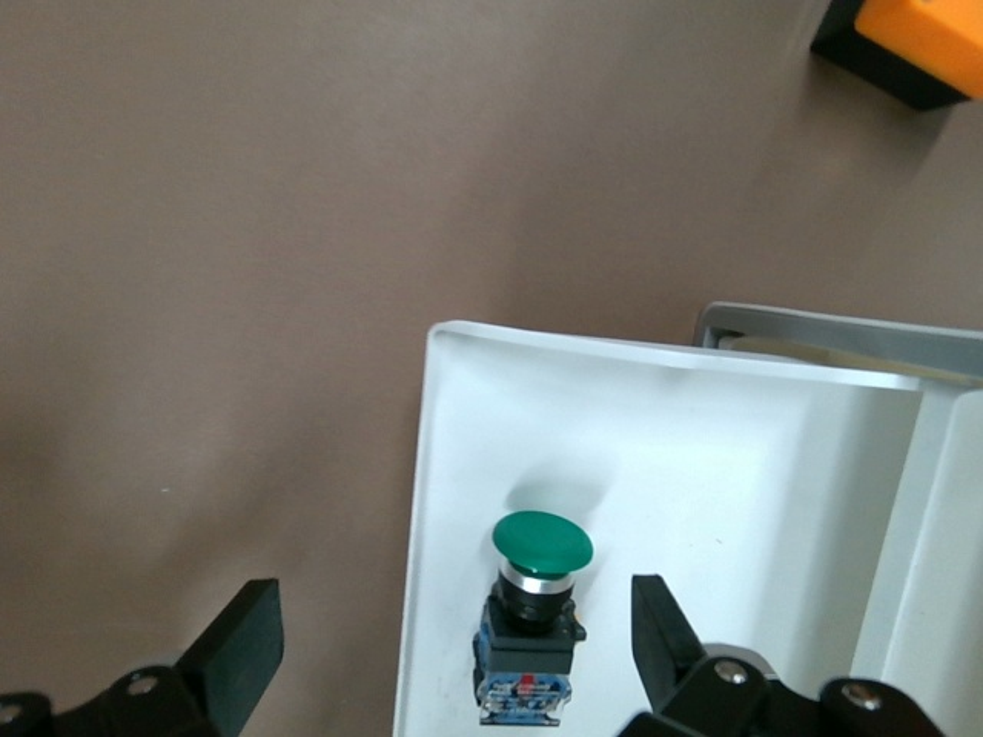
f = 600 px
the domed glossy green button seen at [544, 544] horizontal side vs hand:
right
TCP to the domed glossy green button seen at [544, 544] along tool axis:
5.8 centimetres
